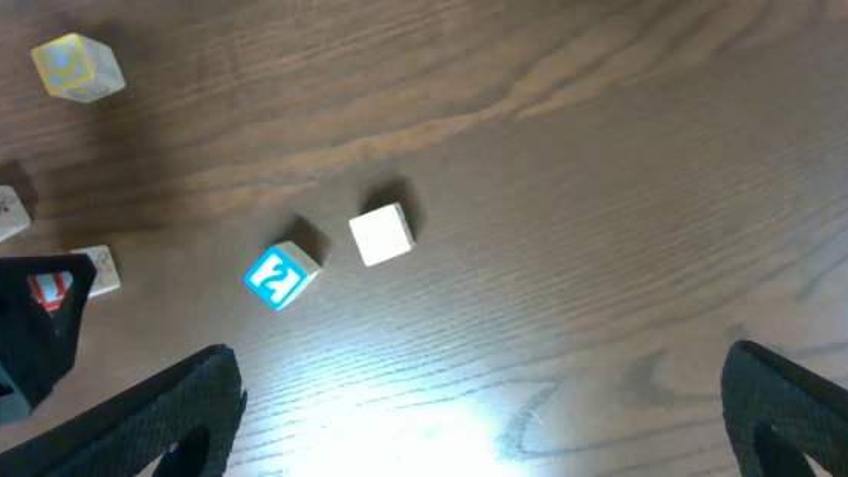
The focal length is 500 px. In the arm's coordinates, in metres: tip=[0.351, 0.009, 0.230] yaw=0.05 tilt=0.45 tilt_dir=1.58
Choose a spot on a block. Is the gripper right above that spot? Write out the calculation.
Block: at (75, 61)
Going straight down, the gripper lands at: (467, 258)
Error right in the picture ~ -0.238 m
Error up in the picture ~ 0.121 m
Picture right, in the arm's axes = (cos(yaw), sin(yaw)) = (cos(0.05), sin(0.05)) = (0.999, 0.050)
Picture up, in the arm's axes = (-sin(yaw), cos(yaw)) = (-0.050, 0.999)
Move = error right * picture right + error up * picture up = -0.238 * (0.999, 0.050) + 0.121 * (-0.050, 0.999) = (-0.244, 0.109) m
Target = tip + move = (0.351, 0.009) + (-0.244, 0.109) = (0.107, 0.118) m
Length of the move = sqrt((-0.244)**2 + 0.109**2) = 0.267 m
Lined up (within 0.02 m)? 0.267 >= 0.02, so no
